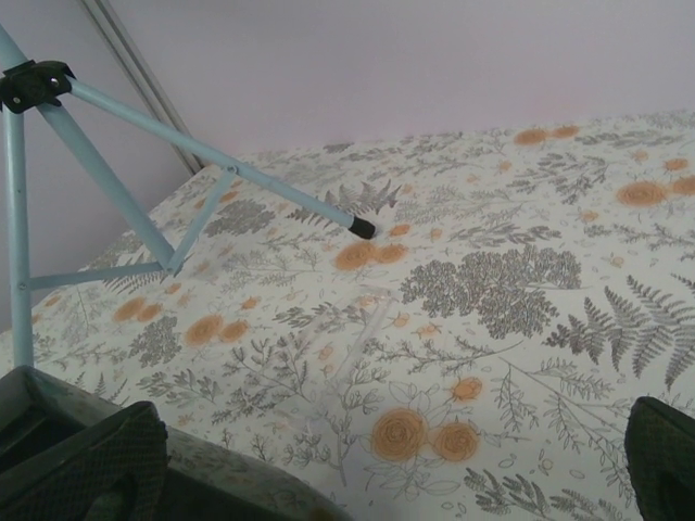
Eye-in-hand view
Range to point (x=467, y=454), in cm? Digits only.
28.1
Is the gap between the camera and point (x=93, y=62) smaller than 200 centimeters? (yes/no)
Yes
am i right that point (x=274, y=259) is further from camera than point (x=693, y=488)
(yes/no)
Yes
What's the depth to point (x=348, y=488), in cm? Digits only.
29.5
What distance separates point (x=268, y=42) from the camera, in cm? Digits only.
69.0
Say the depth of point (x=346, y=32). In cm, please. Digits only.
61.7
